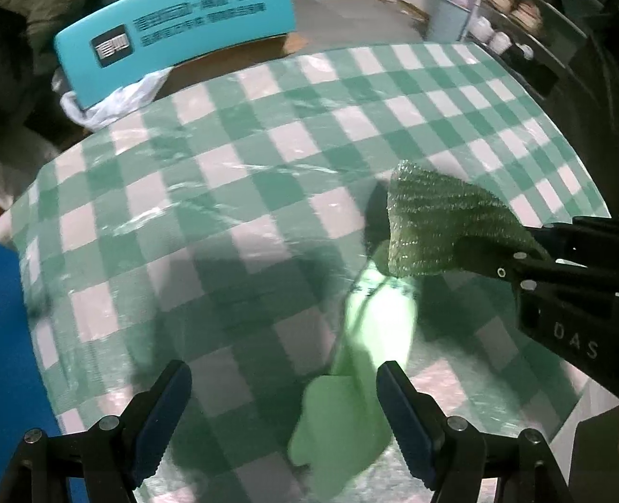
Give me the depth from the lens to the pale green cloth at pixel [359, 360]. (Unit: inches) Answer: Its depth is about 6.1 inches.
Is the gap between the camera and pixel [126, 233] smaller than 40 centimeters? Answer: yes
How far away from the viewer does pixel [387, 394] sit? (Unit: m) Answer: It's 0.095 meters away.
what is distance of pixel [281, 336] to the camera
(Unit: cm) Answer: 16.6 centimeters.
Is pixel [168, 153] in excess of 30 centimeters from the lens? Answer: no
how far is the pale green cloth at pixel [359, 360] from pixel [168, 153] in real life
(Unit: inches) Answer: About 7.8 inches apart.
